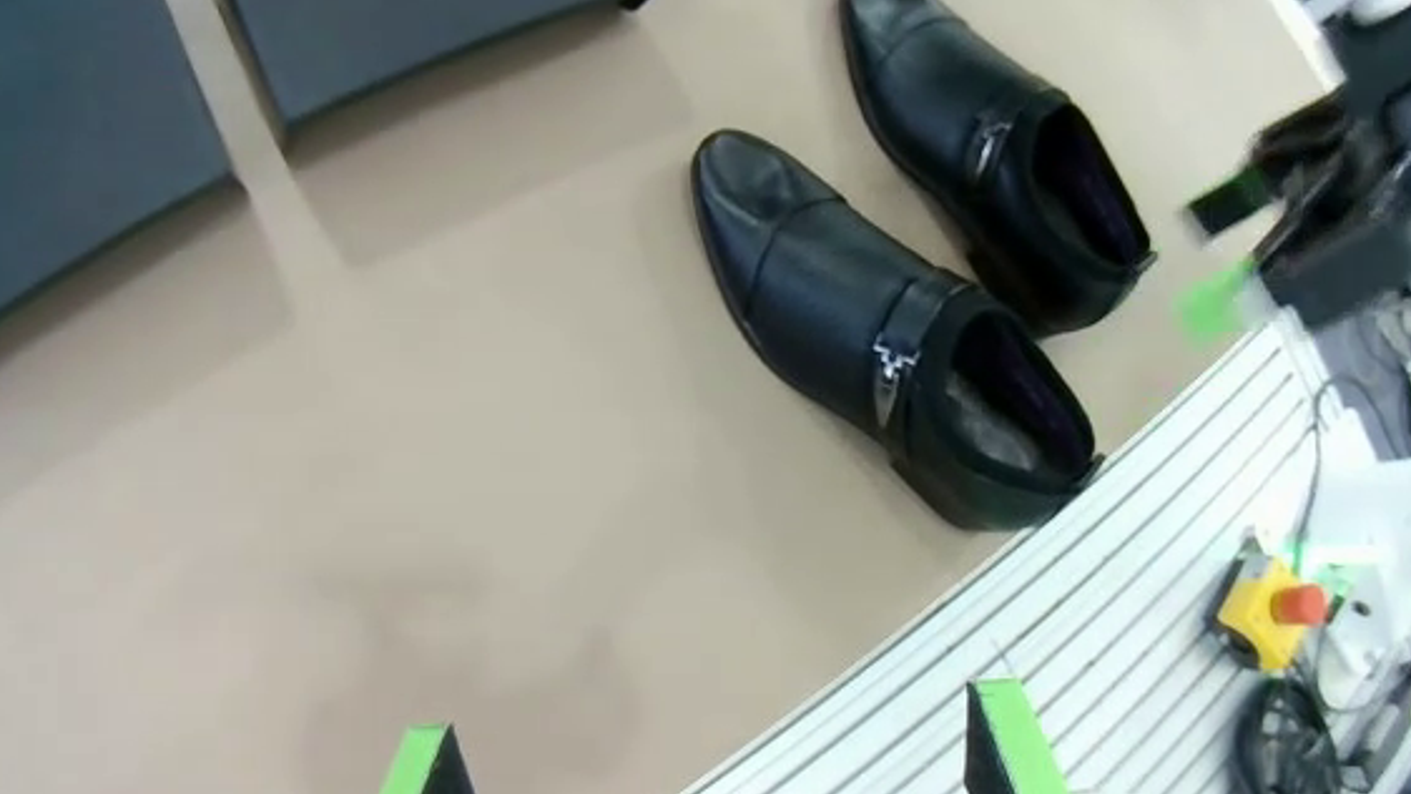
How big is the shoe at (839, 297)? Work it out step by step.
Real span ≈ 26.1 cm
Endpoints: (692, 171), (1071, 496)
Span in the image = √((1071 − 692)² + (496 − 171)²) = 499 px
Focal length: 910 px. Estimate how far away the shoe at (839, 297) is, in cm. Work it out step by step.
Depth = focal length × real span / span in the image = 910 × 26.1 / 499 = 47.6 cm
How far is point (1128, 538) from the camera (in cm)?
71.0
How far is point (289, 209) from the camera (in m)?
0.430
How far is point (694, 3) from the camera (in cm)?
51.3
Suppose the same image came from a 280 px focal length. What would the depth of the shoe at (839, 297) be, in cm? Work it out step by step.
Depth = focal length × real span / span in the image = 280 × 26.1 / 499 = 14.6 cm
